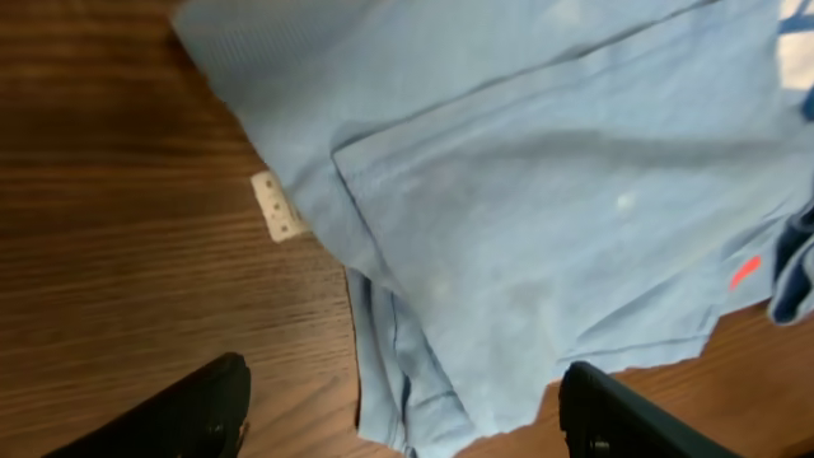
**The cloth at 538,154: how do the jaws need to move on all three axes to get there in cm? Use signs: + is left and up and forward.**
[-5.0, 2.9, 8.2]

